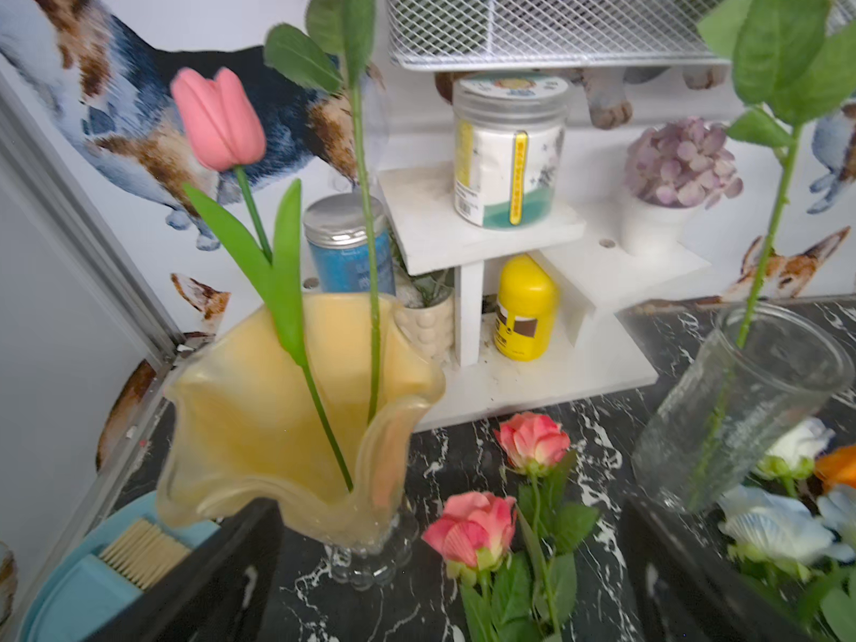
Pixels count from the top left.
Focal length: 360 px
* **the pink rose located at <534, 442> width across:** 62mm
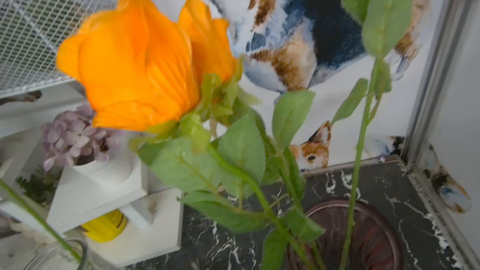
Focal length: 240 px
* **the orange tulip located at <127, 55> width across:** 60mm
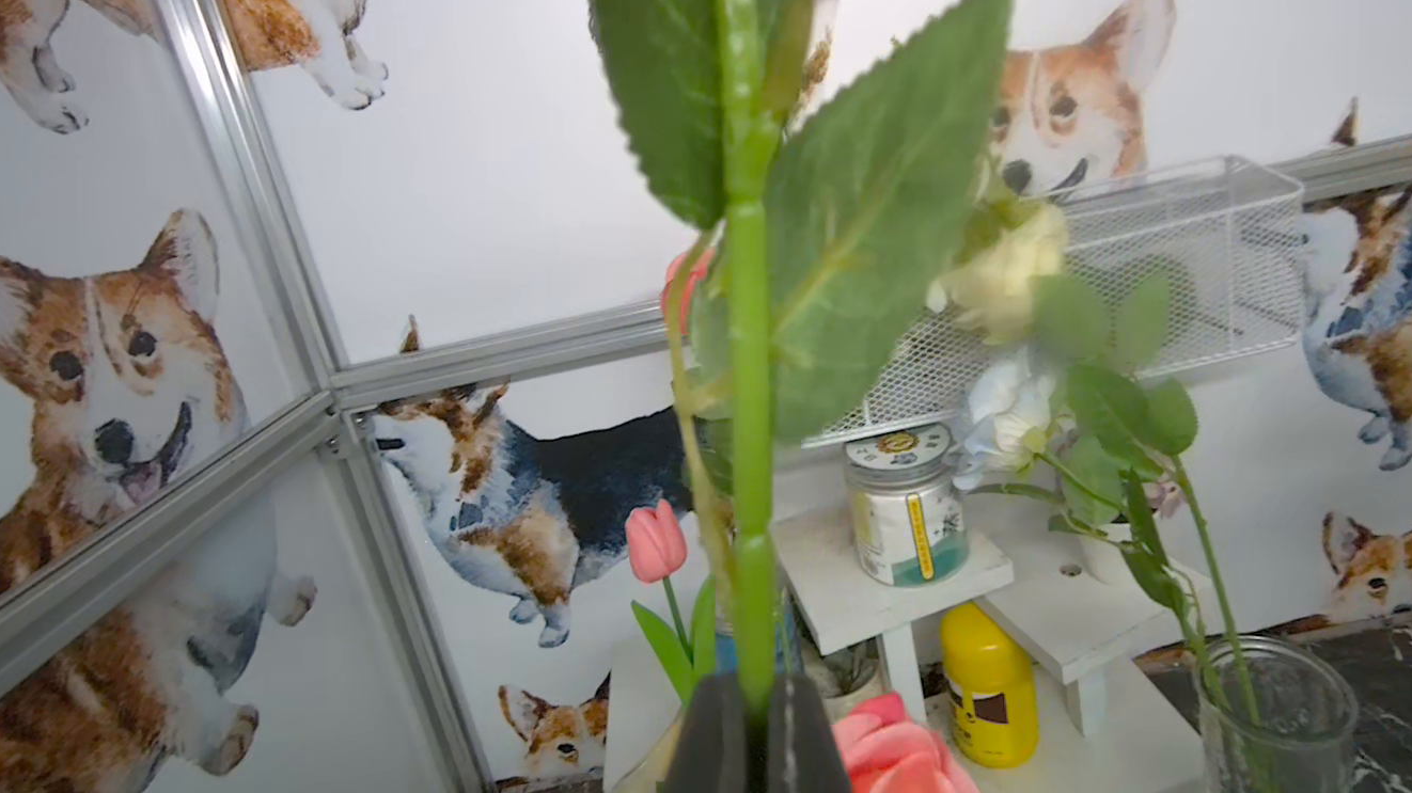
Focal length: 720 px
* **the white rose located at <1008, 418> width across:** 51mm
